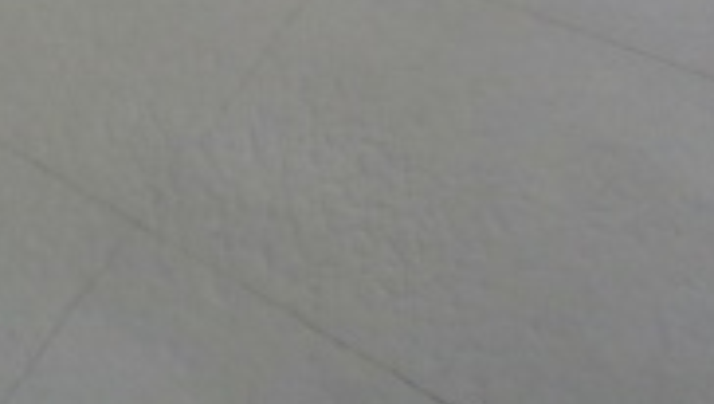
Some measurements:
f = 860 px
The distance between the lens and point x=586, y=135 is 197 millimetres.
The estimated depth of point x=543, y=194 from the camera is 192 millimetres.
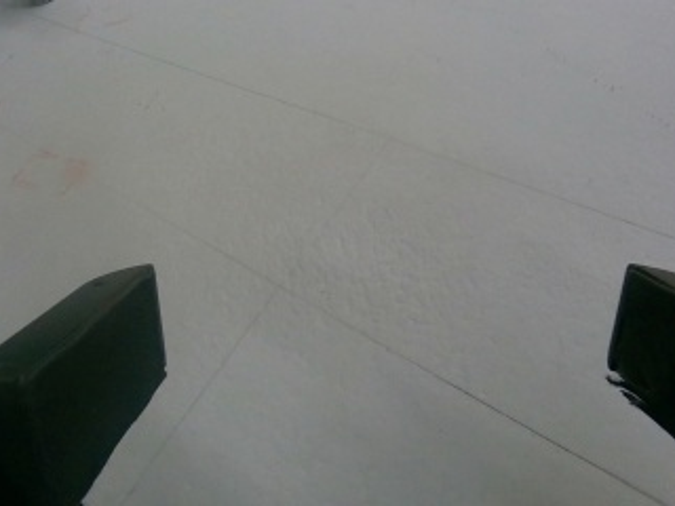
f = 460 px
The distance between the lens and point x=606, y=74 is 225 millimetres.
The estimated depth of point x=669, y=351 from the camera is 78 millimetres.
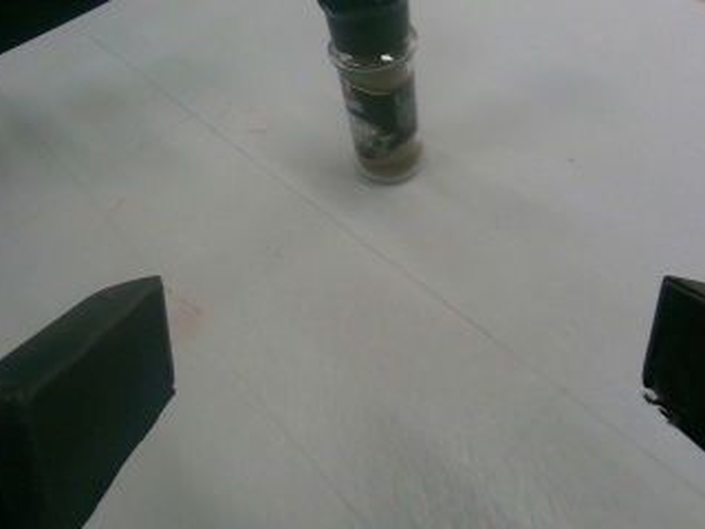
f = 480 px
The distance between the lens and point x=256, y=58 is 380 millimetres.
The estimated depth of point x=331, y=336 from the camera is 229 millimetres.
